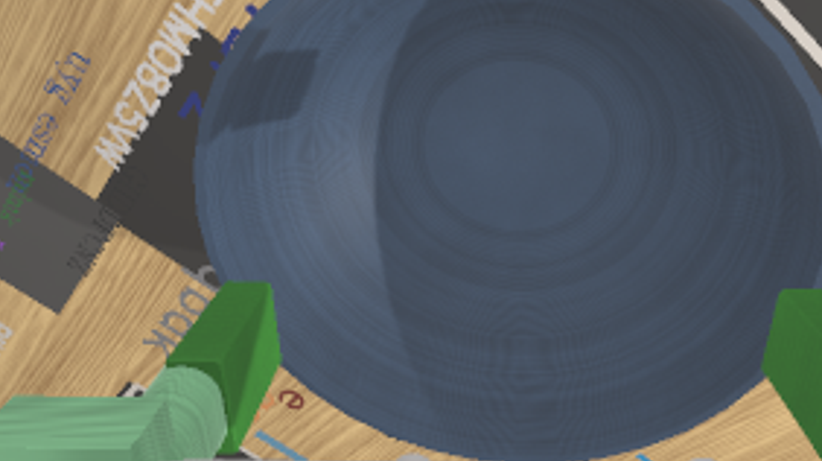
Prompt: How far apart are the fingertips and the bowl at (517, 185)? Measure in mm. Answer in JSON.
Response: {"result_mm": 96}

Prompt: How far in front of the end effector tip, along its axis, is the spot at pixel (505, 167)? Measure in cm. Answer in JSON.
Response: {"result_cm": 9.6}

